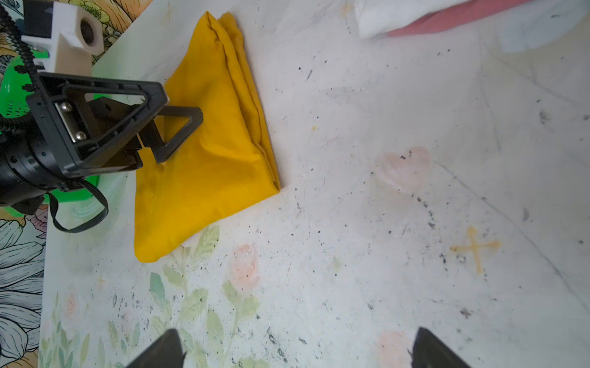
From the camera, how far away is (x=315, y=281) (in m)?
0.21

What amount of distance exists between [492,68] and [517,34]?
0.02 metres

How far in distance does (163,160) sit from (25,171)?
0.383 feet

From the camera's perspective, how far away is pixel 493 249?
0.484 feet

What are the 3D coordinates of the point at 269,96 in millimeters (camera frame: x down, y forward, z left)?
(-84, 264, 26)

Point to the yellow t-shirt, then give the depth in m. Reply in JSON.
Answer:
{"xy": [207, 152], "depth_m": 0.279}

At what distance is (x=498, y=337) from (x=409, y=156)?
11.8 centimetres

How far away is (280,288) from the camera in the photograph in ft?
0.73

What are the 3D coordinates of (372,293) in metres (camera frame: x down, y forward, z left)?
(0.078, 0.181, -0.058)

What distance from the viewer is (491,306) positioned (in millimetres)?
144

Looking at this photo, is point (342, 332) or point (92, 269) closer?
point (342, 332)

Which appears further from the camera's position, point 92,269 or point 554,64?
point 92,269

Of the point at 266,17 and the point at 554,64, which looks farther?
the point at 266,17

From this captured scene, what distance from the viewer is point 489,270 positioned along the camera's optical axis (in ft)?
0.48

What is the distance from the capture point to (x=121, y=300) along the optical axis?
0.37 metres

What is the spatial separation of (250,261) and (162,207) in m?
0.14

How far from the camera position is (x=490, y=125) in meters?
0.16

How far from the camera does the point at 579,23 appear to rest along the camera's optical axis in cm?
14.5
